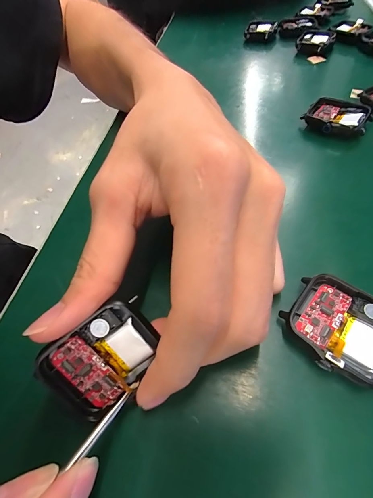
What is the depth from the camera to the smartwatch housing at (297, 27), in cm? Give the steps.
Opposite edges: (277, 32), (317, 23)
Real size across the line of sight ≈ 5.3 cm
Size in pixels = √((317 − 277)² + (32 − 23)²) = 41 px
Focal length ≈ 260 px
Depth = focal length × real size ÷ size in pixels = 260 × 5.3 ÷ 41 = 33.6 cm
